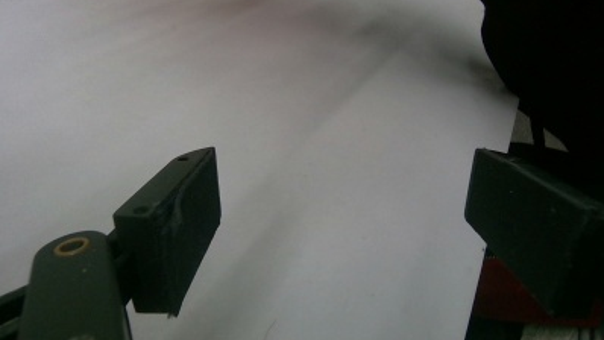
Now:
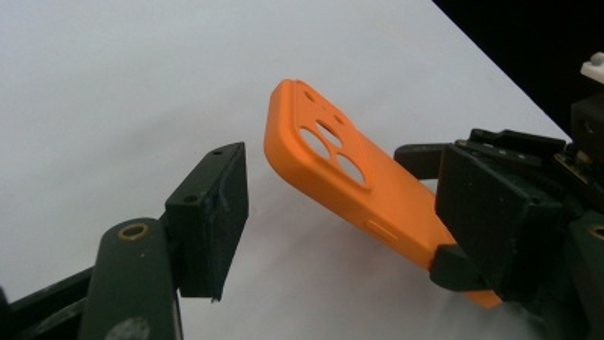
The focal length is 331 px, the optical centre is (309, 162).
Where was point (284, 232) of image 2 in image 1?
[205, 43]
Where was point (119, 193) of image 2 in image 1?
[21, 10]
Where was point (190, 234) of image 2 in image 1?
on the gripper
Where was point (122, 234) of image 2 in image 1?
on the gripper
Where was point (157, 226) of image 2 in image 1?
on the gripper
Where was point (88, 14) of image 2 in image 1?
out of view
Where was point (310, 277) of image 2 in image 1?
[237, 73]
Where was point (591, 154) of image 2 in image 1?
moved
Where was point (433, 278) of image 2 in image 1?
moved
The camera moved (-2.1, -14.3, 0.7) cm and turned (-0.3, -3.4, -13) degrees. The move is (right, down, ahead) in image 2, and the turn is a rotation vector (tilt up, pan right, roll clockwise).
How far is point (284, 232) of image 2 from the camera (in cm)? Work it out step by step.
Same point in image 1: (205, 43)
Lens distortion: small
Without the rotation = (205, 43) rotated by (0.3, 3.4, 13) degrees = (255, 25)
Parallax in y = 25 - 232 = -207 px
Pixels from centre = 25 - 162 = -137 px
Depth = (focal length * move down - pixels from centre * move ahead) / parallax = (331 * (-14.3) - (-137) * 0.7) / (-207) = (-4733.3 - (-95.9)) / (-207) = -4637.4 / (-207) = 22.4 cm
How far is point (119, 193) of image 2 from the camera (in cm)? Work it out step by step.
Same point in image 1: (21, 10)
Lens distortion: small
Without the rotation = (21, 10) rotated by (0.3, 3.4, 13) degrees = (92, -42)
Parallax in y = -42 - 193 = -235 px
Pixels from centre = -42 - 162 = -204 px
Depth = (focal length * move down - pixels from centre * move ahead) / parallax = (331 * (-14.3) - (-204) * 0.7) / (-235) = (-4733.3 - (-142.8)) / (-235) = -4590.5 / (-235) = 19.5 cm
